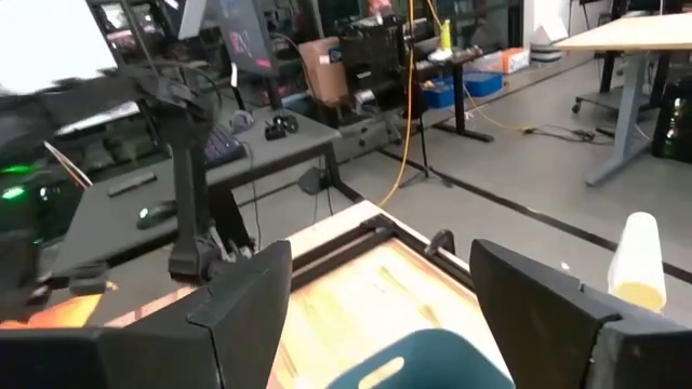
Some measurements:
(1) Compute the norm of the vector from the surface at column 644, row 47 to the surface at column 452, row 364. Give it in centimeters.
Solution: Somewhere around 209.3 cm.
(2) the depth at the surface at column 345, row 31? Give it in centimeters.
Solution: 228.8 cm or so.
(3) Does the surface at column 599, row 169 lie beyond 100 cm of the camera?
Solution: Yes
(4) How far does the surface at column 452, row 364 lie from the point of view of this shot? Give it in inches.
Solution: Roughly 15.9 in from the viewpoint.
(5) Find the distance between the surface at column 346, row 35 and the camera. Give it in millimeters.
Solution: It's about 2288 mm away.
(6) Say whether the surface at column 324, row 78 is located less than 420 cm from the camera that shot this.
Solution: Yes
